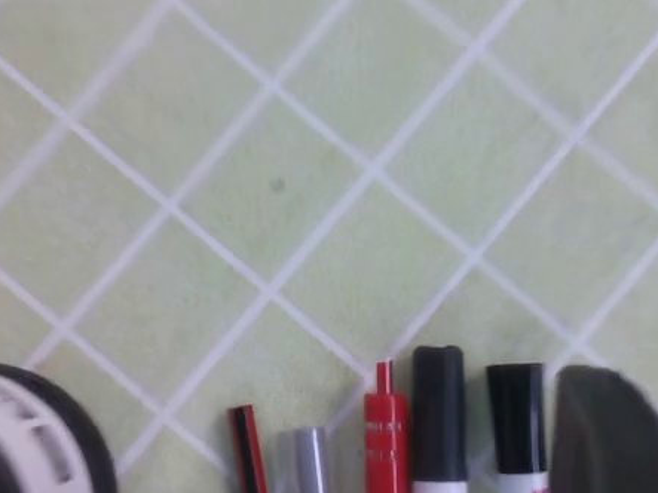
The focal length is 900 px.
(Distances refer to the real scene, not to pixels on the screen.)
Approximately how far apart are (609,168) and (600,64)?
3.1 cm

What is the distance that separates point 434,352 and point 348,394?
0.029 meters

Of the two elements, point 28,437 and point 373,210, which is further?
point 373,210

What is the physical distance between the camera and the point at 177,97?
265mm

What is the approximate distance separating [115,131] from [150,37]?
0.097ft

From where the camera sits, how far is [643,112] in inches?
10.47

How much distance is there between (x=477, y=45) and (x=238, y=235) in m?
0.090

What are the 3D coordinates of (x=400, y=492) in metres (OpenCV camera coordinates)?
(0.019, 0.067, 0.247)

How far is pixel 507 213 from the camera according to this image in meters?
0.265

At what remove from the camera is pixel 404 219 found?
0.264m

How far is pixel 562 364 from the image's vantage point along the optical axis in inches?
10.34

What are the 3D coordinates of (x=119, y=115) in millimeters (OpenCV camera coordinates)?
(-62, -39, 265)

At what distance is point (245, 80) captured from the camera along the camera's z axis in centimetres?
26.6

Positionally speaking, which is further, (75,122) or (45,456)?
(75,122)

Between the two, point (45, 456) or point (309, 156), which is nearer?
point (45, 456)

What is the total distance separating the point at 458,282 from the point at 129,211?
99mm

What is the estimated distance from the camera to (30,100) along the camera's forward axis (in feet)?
0.869

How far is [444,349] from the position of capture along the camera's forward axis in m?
0.251

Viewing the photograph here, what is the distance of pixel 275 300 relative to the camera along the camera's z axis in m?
0.263

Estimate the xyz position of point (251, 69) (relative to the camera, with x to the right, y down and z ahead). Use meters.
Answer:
(-0.023, -0.052, 0.266)

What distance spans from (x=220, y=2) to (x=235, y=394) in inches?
4.55
